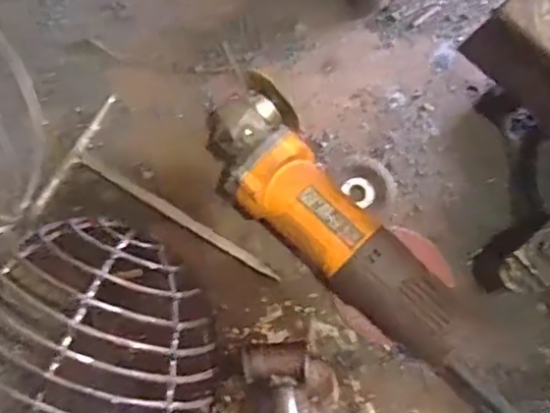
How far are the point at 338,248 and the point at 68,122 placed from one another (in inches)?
10.51

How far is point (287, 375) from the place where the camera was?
45.7 centimetres

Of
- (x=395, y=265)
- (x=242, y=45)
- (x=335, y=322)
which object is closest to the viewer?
(x=395, y=265)

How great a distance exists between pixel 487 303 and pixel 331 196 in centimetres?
17.1

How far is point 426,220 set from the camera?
525 mm

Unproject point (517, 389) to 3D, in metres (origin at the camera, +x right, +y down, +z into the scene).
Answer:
(0.194, 0.148, 0.489)

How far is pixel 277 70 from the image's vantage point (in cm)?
55.8

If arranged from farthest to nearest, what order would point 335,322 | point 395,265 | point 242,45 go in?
1. point 242,45
2. point 335,322
3. point 395,265

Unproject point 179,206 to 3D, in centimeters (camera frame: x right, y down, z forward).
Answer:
(-8.6, 0.0, 51.5)

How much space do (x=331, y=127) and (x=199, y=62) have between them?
0.14 meters

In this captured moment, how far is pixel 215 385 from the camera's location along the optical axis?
0.48 metres

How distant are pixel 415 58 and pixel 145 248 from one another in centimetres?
31.1

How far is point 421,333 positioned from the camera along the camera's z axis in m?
0.46

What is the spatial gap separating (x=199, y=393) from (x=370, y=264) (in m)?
0.18

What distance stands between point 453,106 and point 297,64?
5.79 inches

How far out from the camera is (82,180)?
0.51 meters

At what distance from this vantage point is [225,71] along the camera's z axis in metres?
0.55

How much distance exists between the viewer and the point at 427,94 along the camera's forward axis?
55.6 centimetres

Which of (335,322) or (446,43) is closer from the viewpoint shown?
(335,322)

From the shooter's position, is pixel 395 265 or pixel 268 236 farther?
pixel 268 236

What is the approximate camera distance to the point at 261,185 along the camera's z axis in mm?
462

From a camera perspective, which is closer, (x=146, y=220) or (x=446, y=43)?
(x=146, y=220)

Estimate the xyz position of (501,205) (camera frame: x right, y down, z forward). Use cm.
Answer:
(19.8, -0.1, 53.8)
